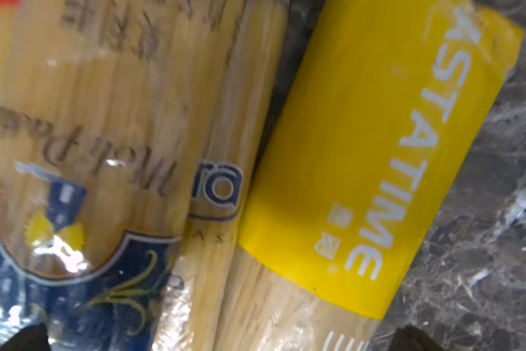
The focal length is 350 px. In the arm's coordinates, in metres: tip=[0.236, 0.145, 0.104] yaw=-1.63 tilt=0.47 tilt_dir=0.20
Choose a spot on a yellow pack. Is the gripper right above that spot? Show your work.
Yellow pack: pixel (411, 54)
Where the gripper would land: (231, 265)
Offset right in the image ≈ 0.075 m
Offset up in the image ≈ 0.085 m
Image right, in the arm's axes = (cos(yaw), sin(yaw)) = (cos(-1.63), sin(-1.63)) = (-0.059, -0.998)
Image up, in the arm's axes = (-sin(yaw), cos(yaw)) = (0.998, -0.059)
Move = offset right × image right + offset up × image up = 0.075 × (-0.059, -0.998) + 0.085 × (0.998, -0.059) = (0.080, -0.080) m
Goal = tip + move = (0.236, 0.145) + (0.080, -0.080) = (0.316, 0.065) m
Distance to move = √(0.080² + (-0.080)²) = 0.113 m
Lined up (within 0.02 m)? 0.113 ≥ 0.02, so no
